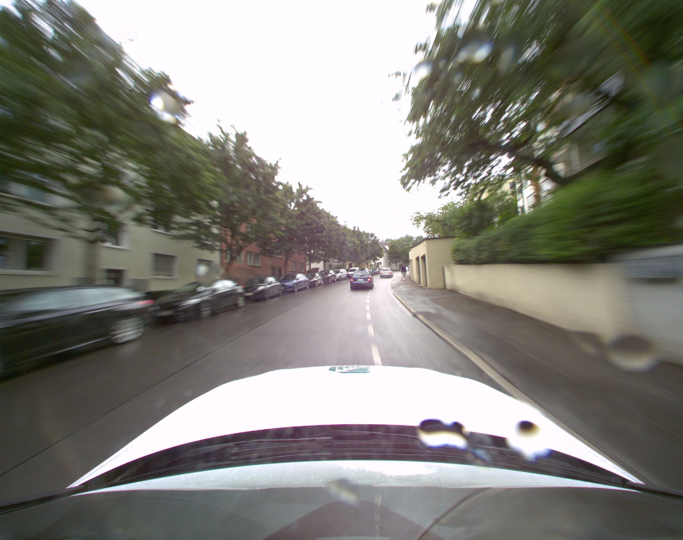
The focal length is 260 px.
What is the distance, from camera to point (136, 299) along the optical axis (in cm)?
661

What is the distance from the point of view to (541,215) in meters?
5.11

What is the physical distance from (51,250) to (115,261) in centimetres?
242

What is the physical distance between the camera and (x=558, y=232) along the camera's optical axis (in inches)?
189

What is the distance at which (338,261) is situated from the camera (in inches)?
1883

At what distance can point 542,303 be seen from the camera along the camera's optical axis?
602cm

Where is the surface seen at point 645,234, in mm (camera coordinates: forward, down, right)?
(3866, -508, 4533)

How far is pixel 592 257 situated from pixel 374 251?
188ft

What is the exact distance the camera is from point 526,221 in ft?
19.5

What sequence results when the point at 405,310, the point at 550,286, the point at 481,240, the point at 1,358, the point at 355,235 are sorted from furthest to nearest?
the point at 355,235, the point at 405,310, the point at 481,240, the point at 550,286, the point at 1,358

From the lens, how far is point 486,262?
9.10 m

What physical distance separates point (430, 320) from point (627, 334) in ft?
11.9

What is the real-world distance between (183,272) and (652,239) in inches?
816

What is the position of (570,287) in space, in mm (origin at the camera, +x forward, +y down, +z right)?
(5103, 377, 4474)

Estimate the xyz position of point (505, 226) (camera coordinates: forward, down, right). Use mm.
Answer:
(7060, -1156, 4395)

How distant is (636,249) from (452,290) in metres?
9.83

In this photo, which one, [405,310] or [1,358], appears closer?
[1,358]

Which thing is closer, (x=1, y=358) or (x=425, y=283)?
(x=1, y=358)

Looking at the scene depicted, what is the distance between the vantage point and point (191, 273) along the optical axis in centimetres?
1806

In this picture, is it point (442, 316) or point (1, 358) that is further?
point (442, 316)

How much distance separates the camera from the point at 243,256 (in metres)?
24.8

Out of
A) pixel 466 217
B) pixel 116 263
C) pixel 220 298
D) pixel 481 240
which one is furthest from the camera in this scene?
pixel 116 263

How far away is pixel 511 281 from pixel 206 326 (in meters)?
9.03
